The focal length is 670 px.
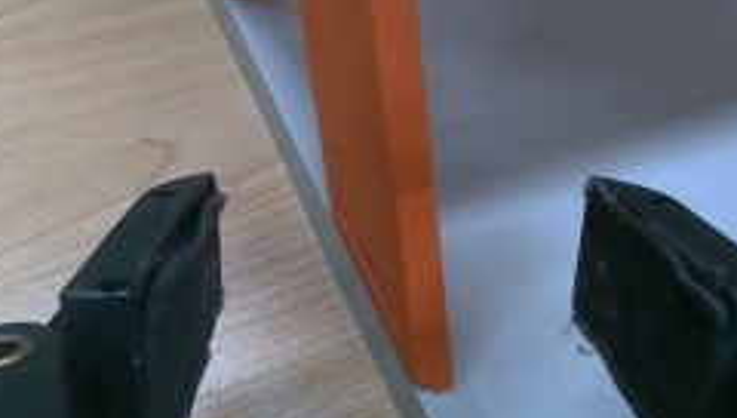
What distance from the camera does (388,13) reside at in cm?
9.2

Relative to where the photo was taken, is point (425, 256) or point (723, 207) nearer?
point (425, 256)

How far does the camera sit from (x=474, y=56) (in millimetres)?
171

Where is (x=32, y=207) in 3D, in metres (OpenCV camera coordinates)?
(-0.071, 0.000, 0.138)

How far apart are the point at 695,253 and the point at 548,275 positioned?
2.42 inches

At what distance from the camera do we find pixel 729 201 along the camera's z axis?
6.17 inches

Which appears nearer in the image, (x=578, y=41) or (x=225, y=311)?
(x=225, y=311)

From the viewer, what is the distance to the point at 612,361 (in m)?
0.091

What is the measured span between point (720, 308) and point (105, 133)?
0.425ft

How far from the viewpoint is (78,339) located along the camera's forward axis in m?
0.067

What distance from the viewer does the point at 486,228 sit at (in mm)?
141

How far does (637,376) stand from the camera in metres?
0.085

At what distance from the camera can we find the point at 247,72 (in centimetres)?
16.3

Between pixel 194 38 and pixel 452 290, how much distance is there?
3.81 inches

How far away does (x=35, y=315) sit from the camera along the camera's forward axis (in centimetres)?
12.5

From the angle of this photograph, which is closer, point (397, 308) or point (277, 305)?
point (397, 308)

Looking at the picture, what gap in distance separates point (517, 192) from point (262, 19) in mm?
75

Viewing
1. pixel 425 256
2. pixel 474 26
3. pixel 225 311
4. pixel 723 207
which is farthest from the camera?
pixel 474 26

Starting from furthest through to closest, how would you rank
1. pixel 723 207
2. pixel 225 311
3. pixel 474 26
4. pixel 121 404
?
pixel 474 26 > pixel 723 207 > pixel 225 311 > pixel 121 404

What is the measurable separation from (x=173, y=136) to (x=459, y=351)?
81 millimetres

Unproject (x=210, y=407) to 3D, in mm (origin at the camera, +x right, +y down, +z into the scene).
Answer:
(-29, 36, 121)

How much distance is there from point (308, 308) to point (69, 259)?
0.163ft

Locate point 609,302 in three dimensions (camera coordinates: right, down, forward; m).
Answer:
(0.032, 0.013, 0.092)
